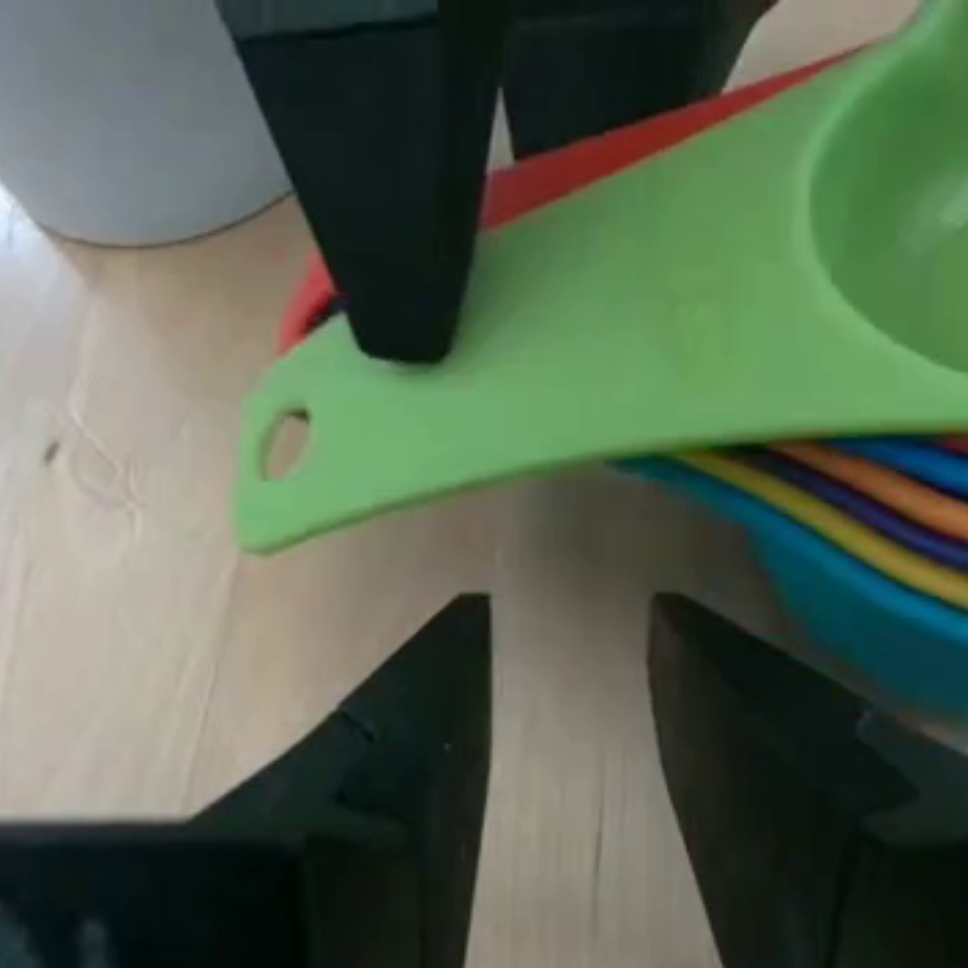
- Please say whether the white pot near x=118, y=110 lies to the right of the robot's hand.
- No.
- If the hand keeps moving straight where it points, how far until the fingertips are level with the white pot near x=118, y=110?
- 8.4 centimetres.
